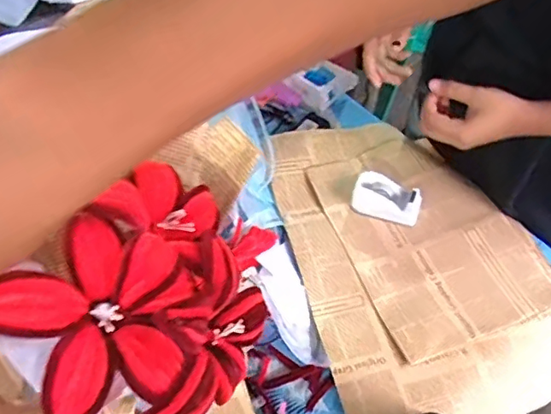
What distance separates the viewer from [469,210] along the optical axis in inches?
33.75

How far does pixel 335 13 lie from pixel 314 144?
726 mm

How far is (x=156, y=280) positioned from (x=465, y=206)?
65.4cm

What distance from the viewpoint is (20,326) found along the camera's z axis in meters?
0.282

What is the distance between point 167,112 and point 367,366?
24.21 inches

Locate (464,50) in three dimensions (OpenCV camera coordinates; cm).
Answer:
(26.3, -21.7, 78.2)

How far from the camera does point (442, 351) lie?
0.737m

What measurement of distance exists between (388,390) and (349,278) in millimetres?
162

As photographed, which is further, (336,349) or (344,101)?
(344,101)

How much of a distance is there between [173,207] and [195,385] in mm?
113

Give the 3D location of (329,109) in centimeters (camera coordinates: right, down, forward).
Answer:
(9.3, -16.9, 97.3)

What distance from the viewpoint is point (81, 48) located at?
174 mm

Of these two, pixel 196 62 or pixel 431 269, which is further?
pixel 431 269

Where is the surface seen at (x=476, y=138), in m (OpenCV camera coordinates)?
(0.240, -0.081, 0.673)

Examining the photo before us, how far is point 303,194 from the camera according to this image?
88.1cm

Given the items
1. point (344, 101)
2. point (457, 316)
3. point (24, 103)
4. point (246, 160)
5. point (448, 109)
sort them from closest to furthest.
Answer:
point (24, 103) < point (246, 160) < point (448, 109) < point (457, 316) < point (344, 101)

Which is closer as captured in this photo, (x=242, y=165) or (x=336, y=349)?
(x=242, y=165)

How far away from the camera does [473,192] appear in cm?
87.2

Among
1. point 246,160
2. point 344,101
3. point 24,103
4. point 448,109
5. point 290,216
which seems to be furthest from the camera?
point 344,101

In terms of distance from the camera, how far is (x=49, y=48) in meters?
0.171

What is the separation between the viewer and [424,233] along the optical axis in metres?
0.842

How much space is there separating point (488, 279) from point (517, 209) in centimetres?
12.2

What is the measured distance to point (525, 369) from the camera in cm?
73.2
